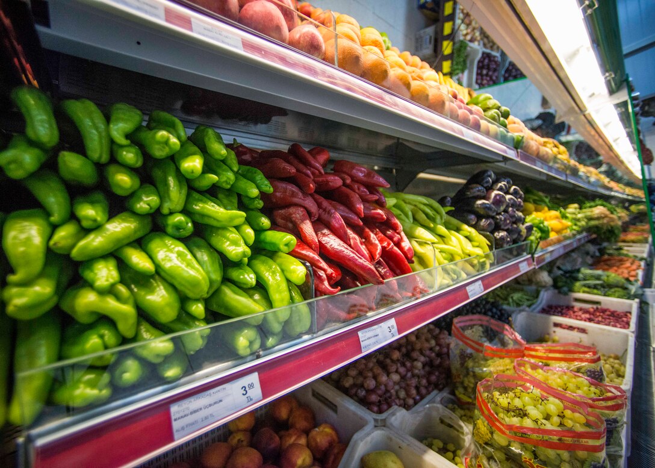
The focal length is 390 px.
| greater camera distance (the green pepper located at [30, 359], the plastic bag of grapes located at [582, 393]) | The plastic bag of grapes. |
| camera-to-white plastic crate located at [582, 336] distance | 1264mm. |
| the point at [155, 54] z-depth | 422mm. |
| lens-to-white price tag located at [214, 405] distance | 401mm. |
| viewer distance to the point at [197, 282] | 412mm. |
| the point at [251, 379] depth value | 426mm. |
